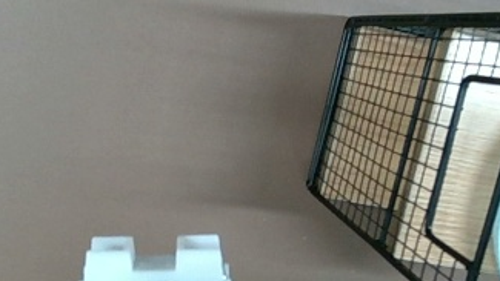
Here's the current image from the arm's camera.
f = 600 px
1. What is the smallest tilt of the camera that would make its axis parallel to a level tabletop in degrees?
74
